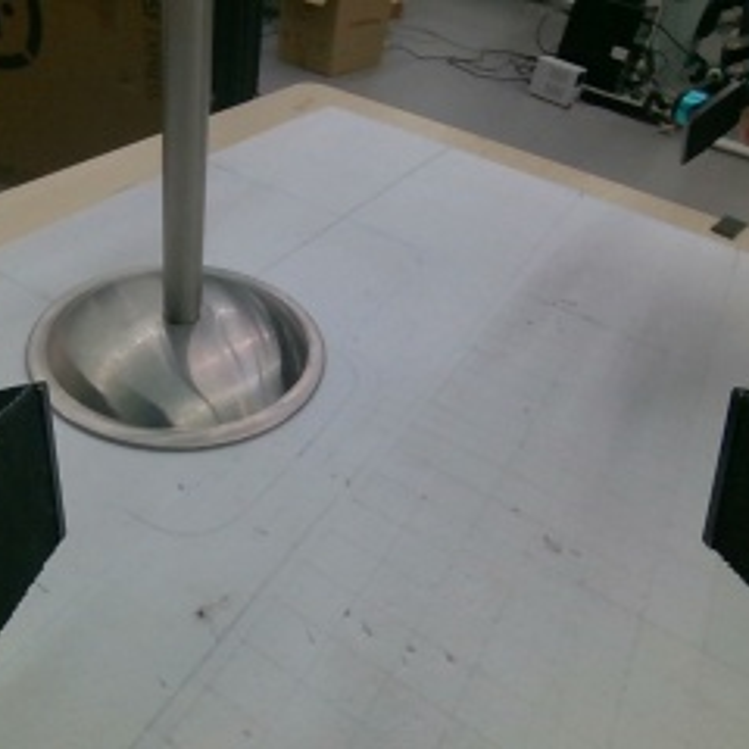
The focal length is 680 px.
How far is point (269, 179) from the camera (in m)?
0.515
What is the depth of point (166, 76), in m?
0.264
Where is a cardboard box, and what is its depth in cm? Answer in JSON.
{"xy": [316, 45], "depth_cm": 270.8}
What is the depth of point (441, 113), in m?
2.583
